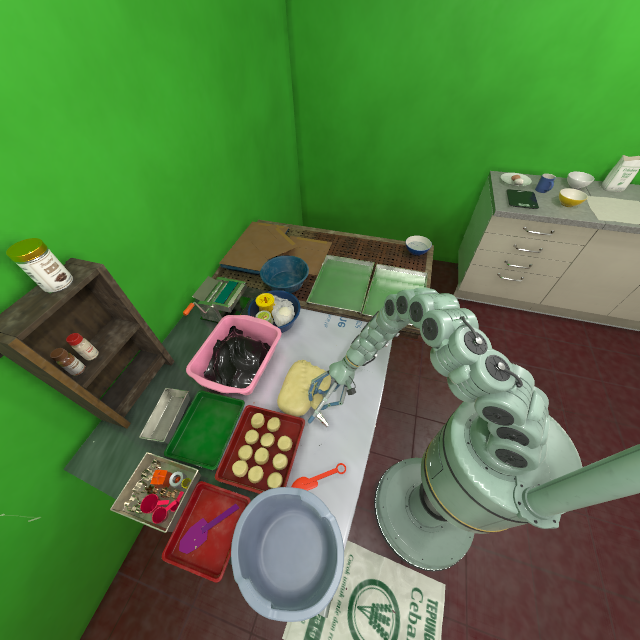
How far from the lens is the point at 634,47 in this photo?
160.8 cm

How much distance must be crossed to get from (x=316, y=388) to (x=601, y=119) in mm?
2422

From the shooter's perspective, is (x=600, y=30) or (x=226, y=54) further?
(x=600, y=30)

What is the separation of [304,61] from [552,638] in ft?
11.264

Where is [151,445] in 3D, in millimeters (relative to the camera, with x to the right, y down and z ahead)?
(-628, 468, 1114)

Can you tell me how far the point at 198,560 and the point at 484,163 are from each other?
109.42 inches

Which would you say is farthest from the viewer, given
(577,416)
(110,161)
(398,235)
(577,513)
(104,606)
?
(398,235)

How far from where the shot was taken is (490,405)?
0.579m

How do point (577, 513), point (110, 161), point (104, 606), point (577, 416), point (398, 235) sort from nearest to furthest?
point (110, 161) → point (104, 606) → point (577, 513) → point (577, 416) → point (398, 235)

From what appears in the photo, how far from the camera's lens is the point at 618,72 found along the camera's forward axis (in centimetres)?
169.0

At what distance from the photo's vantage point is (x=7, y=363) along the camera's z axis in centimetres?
84.6

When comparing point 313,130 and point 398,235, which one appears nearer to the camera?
point 313,130

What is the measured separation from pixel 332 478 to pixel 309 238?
1.412 meters

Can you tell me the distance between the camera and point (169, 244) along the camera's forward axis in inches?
53.10

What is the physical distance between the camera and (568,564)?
56.57 inches

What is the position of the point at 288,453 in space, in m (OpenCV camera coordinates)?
(-0.114, 0.483, 1.080)

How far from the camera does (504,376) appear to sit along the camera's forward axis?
0.570 m

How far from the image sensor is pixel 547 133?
1976 mm

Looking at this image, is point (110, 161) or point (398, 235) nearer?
point (110, 161)

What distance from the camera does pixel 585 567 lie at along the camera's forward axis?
142.8 cm

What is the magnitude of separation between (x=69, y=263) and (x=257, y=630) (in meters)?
1.674

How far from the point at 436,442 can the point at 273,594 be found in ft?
2.029

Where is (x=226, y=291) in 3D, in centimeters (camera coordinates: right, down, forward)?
(-44.9, -13.7, 143.6)
